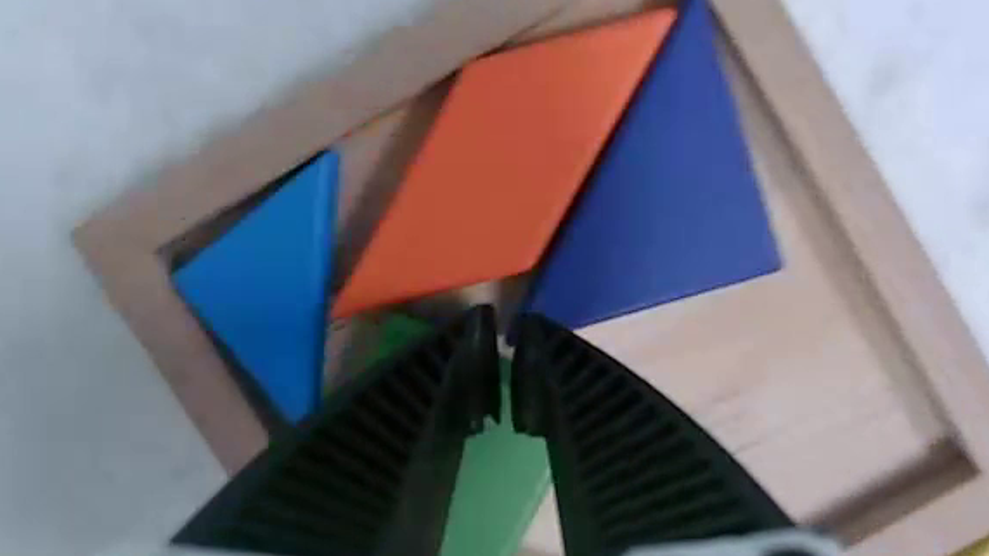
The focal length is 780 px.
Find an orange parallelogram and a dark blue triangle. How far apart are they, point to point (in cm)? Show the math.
Orange parallelogram: pixel (518, 161), depth ≈ 13.0 cm
Dark blue triangle: pixel (664, 194), depth ≈ 13.0 cm
Difference across the image ≈ 2.5 cm
Depth difference = 13.0 − 13.0 = 0.0 cm
Total distance = √(difference across the image² + depth difference²) = √(2.5² + 0.0²) = 2.5 cm
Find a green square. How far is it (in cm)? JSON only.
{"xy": [492, 491], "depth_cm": 13.5}
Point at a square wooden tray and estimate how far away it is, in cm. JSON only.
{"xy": [828, 161], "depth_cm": 12.8}
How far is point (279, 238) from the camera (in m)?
0.131
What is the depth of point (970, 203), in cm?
13.5
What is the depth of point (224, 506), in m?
0.087
